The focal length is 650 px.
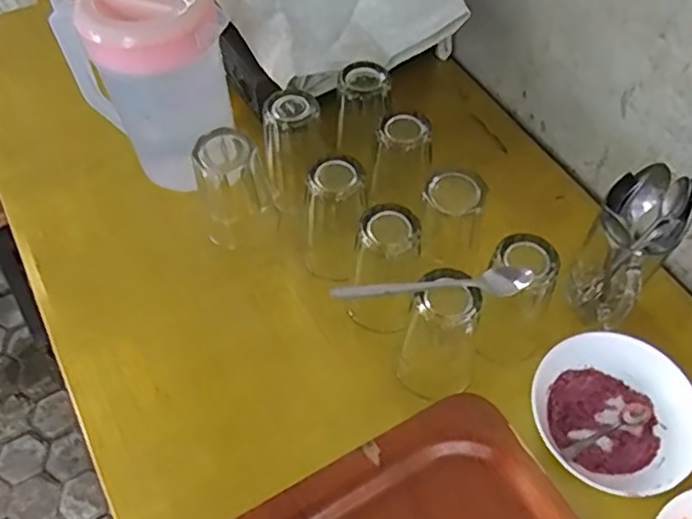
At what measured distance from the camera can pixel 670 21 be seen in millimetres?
569

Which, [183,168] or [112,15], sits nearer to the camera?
[112,15]

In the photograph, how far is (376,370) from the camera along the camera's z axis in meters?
0.638

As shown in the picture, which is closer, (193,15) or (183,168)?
(193,15)

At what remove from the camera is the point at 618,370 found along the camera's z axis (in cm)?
60.4

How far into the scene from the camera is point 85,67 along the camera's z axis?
690mm

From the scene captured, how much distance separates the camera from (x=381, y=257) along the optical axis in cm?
58.0

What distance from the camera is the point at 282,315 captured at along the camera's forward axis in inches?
26.13

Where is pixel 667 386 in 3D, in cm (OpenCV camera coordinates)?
(29.4, 11.6, 58.7)

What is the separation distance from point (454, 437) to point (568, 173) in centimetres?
38.3

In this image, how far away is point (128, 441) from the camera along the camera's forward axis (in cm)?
61.0

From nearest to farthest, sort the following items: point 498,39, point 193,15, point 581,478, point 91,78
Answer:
point 581,478
point 193,15
point 91,78
point 498,39

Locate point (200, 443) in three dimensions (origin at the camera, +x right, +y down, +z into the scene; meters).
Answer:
(-0.132, 0.167, 0.597)

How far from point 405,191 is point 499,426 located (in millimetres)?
269

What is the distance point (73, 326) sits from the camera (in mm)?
678

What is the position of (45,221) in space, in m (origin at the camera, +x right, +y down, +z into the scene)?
(-0.337, -0.043, 0.742)

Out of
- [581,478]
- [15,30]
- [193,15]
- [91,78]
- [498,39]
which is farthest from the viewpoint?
[15,30]

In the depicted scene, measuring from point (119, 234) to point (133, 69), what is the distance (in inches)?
7.28

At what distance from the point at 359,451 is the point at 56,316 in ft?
1.146

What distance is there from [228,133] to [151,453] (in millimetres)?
323

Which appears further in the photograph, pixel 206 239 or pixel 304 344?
pixel 206 239

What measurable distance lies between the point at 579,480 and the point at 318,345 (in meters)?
0.268

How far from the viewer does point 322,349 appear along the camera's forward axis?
2.124 feet
